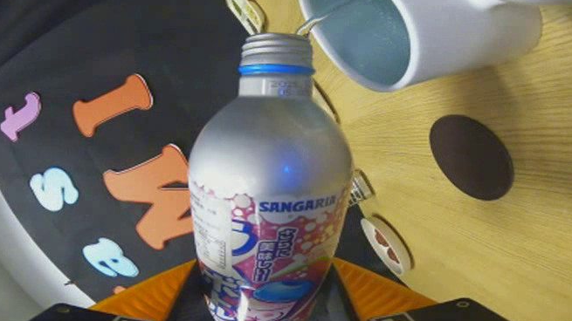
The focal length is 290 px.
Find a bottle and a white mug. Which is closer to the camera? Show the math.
Bottle: pixel (271, 167), depth ≈ 8.8 cm
White mug: pixel (434, 17), depth ≈ 6.5 cm
Comparison: 6.5 < 8.8
Answer: white mug
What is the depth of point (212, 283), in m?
0.119
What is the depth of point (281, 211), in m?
0.091
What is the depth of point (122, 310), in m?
0.088
